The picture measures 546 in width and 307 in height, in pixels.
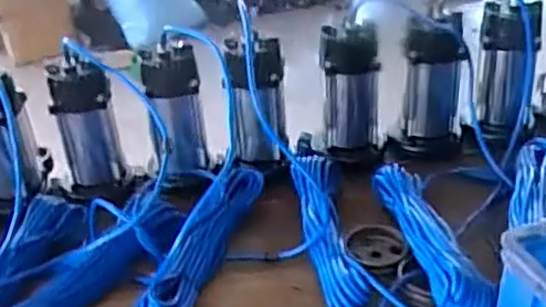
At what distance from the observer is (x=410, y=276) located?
0.961 metres

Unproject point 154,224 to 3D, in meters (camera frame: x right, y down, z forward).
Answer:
(-0.174, 0.105, 1.071)

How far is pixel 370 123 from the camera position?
4.084ft

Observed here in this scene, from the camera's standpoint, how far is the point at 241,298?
1.004 meters

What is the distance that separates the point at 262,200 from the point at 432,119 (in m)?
0.332

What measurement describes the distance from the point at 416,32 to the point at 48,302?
0.659 meters

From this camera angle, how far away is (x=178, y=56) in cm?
113.8

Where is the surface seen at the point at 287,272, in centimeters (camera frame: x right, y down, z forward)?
(2.2, 17.2, 106.3)

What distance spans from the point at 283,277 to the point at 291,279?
0.012 m

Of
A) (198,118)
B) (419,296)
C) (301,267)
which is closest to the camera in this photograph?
(419,296)

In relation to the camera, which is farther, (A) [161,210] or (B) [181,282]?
(A) [161,210]

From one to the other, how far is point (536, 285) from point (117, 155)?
2.295ft

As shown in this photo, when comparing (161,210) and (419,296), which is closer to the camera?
(419,296)

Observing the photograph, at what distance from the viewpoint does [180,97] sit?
1.189m

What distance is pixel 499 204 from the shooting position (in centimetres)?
112.6

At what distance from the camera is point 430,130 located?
1.264 m

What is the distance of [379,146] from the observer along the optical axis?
1268mm

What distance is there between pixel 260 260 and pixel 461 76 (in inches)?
17.67

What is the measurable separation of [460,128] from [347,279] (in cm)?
43.0

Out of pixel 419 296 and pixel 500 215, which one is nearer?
pixel 419 296

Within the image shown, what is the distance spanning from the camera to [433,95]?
1231 millimetres

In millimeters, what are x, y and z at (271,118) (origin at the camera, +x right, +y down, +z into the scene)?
(-3, -56, 1182)

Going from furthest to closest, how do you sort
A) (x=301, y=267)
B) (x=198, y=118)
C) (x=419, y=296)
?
(x=198, y=118)
(x=301, y=267)
(x=419, y=296)
